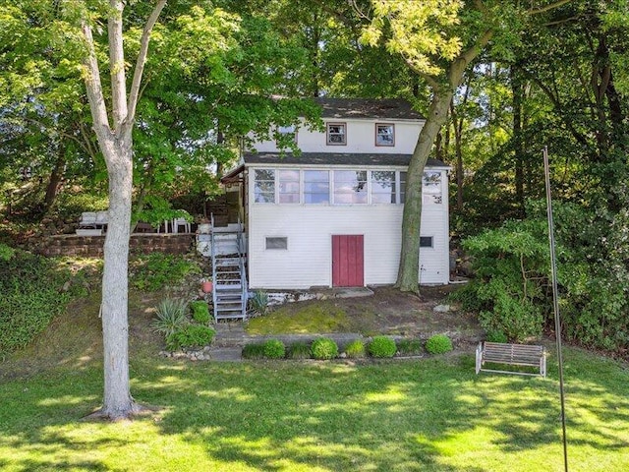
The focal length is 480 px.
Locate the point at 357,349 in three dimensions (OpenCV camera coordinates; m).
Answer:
(1.03, 2.75, 11.50)

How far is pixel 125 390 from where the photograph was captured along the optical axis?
26.4 ft

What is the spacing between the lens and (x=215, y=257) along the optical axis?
1631 cm

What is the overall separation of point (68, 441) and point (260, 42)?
33.2 feet

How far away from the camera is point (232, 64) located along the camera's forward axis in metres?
12.8

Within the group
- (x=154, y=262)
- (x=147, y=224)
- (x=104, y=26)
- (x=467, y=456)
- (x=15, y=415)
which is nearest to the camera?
(x=467, y=456)

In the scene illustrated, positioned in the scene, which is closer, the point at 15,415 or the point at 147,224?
the point at 15,415

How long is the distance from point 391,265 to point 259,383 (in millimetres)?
7802

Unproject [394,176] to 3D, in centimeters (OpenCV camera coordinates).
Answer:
(274, -204, 1628)

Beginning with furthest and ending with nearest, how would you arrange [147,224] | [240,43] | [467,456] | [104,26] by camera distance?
[147,224]
[240,43]
[104,26]
[467,456]

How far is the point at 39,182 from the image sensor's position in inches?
810

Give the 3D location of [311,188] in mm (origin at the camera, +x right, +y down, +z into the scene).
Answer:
(-114, -1579, 15742)

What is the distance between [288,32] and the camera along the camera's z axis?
20109mm

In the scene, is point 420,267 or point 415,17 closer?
point 415,17

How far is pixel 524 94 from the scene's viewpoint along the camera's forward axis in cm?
2253

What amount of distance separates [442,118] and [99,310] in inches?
467

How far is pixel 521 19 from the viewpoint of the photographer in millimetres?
13062

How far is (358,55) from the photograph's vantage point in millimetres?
19734

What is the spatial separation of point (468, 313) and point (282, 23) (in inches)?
544

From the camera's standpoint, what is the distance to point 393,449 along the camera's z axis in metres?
6.98

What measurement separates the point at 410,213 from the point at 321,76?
10382 millimetres

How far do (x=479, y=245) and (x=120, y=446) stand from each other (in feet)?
29.9

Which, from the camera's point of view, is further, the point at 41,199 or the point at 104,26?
the point at 41,199
